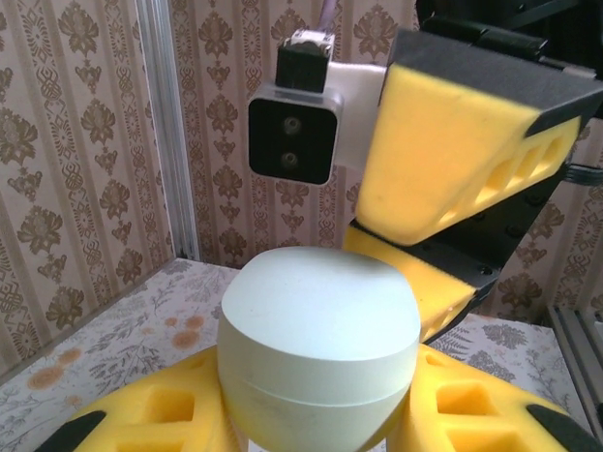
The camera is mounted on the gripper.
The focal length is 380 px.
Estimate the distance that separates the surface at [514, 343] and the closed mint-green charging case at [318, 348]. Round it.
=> 61 centimeters
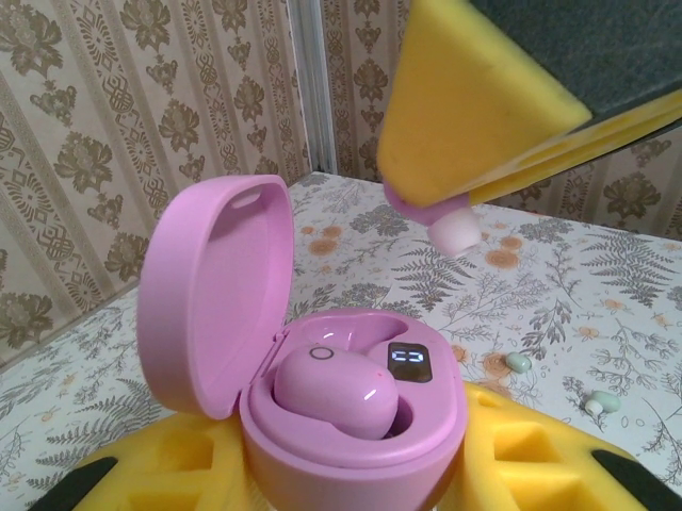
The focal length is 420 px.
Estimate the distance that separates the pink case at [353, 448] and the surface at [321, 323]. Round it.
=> 5 centimeters
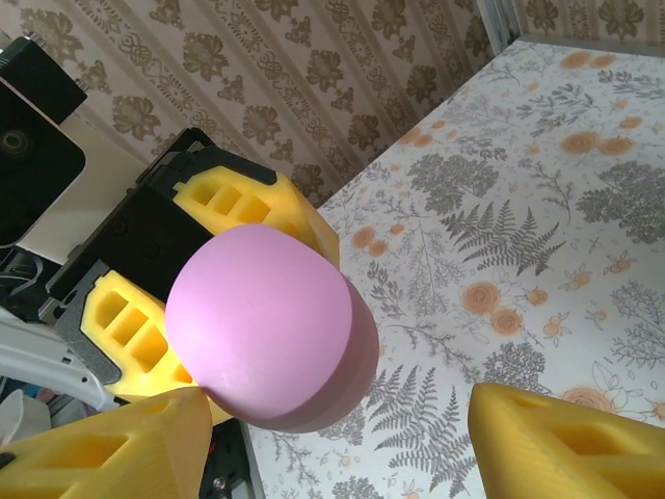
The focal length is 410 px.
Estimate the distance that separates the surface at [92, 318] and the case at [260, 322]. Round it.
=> 7 centimeters
